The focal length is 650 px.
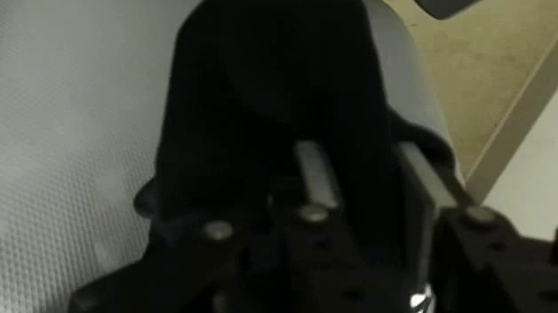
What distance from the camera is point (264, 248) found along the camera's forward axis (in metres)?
0.121

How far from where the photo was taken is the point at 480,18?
1.896m

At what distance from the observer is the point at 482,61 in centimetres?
199.5

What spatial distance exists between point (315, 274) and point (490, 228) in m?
0.041

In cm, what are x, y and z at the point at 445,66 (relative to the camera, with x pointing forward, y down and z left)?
(198.3, -27.2, -49.8)

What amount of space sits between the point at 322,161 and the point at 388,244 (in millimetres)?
25

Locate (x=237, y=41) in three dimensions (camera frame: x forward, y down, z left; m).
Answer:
(0.189, -0.034, 0.012)

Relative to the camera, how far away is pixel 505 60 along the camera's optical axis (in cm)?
200.6

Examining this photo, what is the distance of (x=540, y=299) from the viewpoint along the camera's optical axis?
0.101m

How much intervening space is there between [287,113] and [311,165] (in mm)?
23

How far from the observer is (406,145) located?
0.549 feet

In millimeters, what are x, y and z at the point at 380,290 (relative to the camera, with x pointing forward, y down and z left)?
(102, 20, -15)

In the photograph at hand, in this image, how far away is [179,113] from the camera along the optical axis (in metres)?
0.180

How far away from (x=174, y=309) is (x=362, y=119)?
0.281 ft

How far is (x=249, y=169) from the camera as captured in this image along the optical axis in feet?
0.558

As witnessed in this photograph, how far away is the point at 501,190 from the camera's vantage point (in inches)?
85.28
